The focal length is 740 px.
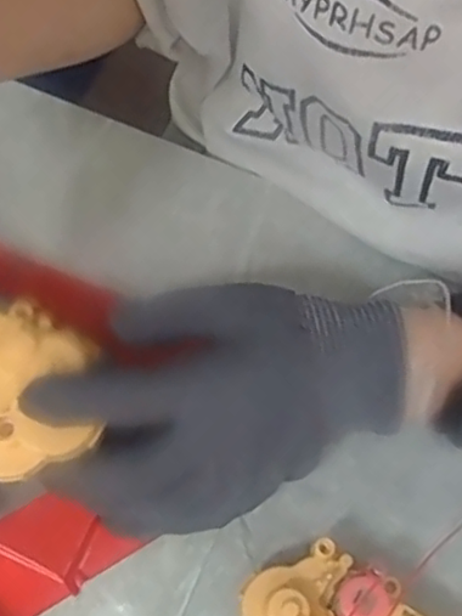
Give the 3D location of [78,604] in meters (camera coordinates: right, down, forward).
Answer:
(-0.065, 0.127, 0.305)

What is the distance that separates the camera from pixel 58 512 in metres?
0.314

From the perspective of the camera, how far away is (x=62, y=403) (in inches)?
10.59

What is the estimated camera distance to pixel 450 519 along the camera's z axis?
32.9 cm

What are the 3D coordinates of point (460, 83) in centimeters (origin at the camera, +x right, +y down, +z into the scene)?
(8.1, -7.9, 27.1)

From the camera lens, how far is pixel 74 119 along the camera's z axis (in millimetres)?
396

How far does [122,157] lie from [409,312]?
6.91 inches

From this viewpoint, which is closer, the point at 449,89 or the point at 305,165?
the point at 449,89

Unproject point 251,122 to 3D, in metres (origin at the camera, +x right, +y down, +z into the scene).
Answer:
(0.010, -0.099, 0.402)

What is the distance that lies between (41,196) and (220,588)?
21.6 centimetres

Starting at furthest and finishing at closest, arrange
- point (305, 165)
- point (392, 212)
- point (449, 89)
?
1. point (305, 165)
2. point (392, 212)
3. point (449, 89)

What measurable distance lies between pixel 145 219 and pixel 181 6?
0.339 ft

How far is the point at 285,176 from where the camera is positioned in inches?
15.25

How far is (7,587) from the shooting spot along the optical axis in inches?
12.10

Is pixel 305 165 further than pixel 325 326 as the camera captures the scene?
Yes

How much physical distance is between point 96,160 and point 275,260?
0.110 meters

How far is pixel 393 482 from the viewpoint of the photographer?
33.2cm

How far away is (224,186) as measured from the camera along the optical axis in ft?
1.264

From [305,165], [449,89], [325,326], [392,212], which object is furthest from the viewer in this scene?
[305,165]

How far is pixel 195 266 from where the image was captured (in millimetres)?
372

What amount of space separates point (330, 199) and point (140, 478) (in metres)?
0.176

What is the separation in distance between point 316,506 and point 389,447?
4.3 centimetres
